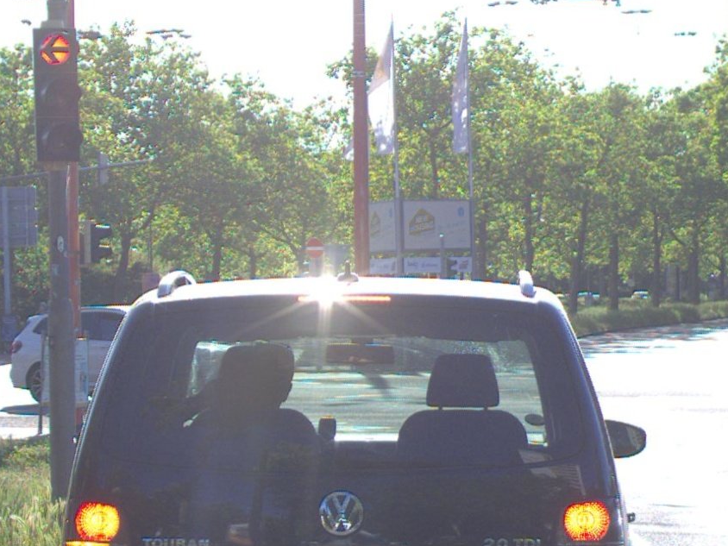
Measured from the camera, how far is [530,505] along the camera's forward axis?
799cm

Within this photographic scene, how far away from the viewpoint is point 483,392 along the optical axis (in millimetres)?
8865

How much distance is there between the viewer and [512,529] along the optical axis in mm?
7997

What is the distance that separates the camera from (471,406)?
807 cm

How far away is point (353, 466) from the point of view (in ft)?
32.7

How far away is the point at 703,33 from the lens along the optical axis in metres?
40.8

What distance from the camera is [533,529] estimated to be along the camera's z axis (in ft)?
26.2

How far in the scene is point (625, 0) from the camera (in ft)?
119

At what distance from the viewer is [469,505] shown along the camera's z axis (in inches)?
315
